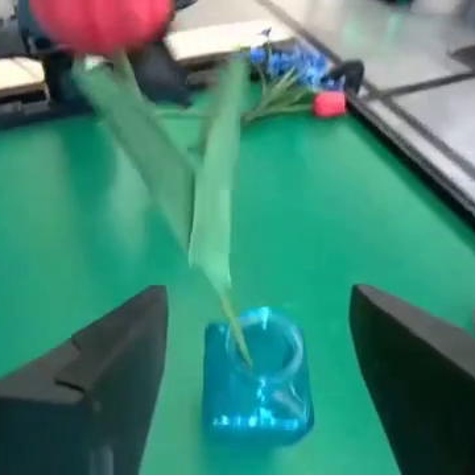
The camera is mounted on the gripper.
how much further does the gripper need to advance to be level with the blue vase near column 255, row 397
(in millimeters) ~106 mm
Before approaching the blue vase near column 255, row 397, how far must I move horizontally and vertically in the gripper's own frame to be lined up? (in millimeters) right: 11 mm, then down: 121 mm
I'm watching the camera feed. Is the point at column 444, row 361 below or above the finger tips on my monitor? below
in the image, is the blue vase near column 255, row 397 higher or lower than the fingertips lower
